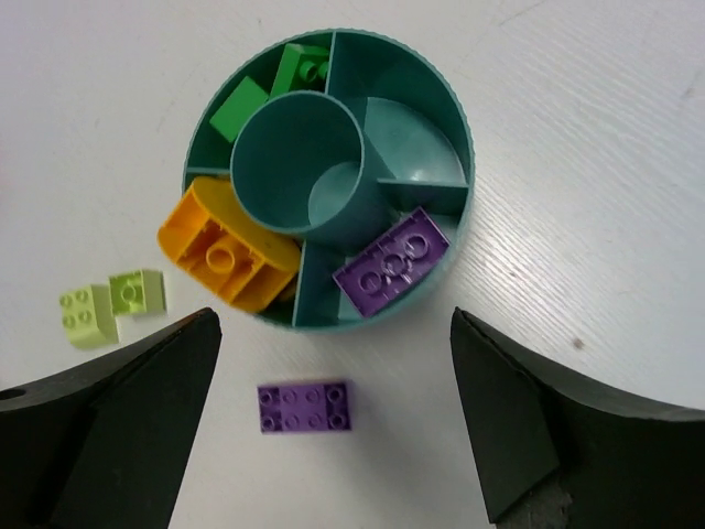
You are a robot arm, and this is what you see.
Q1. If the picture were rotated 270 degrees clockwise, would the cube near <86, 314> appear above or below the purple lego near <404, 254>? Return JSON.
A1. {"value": "below"}

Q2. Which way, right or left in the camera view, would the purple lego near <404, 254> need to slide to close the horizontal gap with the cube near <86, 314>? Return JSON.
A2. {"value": "left"}

